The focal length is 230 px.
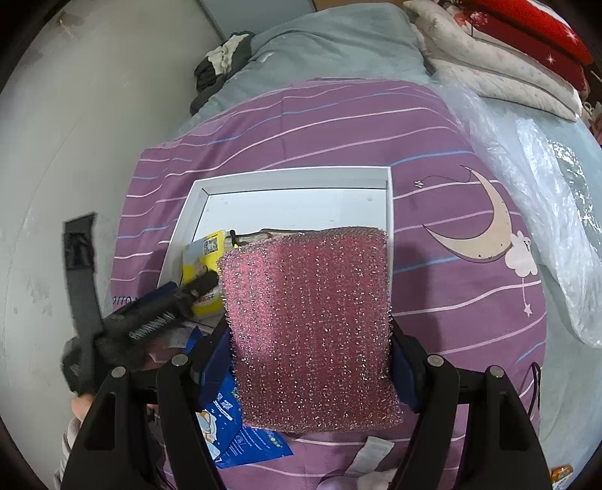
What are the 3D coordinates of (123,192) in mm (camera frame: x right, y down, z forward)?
(-458, -151, 430)

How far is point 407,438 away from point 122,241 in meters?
0.49

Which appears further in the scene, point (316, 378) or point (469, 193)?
point (469, 193)

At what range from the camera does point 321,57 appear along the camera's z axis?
413 mm

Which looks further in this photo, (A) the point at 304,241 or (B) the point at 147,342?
(B) the point at 147,342

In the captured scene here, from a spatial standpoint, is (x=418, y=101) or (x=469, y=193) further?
(x=418, y=101)

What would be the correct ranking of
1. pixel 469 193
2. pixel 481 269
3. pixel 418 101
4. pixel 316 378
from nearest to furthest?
pixel 316 378
pixel 481 269
pixel 469 193
pixel 418 101

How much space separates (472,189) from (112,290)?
509 millimetres

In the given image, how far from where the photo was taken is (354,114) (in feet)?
0.88

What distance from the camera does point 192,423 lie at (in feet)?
0.15

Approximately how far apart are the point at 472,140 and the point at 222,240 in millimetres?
343

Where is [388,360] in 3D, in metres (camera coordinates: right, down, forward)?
(0.034, 0.045, 0.084)

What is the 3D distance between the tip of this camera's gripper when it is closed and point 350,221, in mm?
143

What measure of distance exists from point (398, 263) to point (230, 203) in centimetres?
22.9

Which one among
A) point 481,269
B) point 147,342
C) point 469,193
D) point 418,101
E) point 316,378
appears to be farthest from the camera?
point 418,101

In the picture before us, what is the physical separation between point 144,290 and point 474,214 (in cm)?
41.2

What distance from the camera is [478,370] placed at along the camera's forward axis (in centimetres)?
13.9

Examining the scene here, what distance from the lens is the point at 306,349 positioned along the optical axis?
0.09m

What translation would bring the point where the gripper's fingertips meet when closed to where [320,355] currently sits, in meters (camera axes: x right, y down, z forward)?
(0.004, 0.005, -0.043)

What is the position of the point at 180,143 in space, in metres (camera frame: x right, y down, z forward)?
(-0.241, -0.208, 0.358)

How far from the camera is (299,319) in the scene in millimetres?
88

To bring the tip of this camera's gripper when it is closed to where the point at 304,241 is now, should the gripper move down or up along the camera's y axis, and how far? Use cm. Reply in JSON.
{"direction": "up", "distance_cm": 4.1}

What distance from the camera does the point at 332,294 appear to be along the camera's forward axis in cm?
9.0

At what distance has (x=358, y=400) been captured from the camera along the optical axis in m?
0.08

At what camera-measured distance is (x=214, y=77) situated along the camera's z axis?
1.864 feet

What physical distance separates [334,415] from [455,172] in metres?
0.26

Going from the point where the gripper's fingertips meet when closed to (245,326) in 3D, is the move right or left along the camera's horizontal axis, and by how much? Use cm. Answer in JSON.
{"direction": "left", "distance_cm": 2.7}
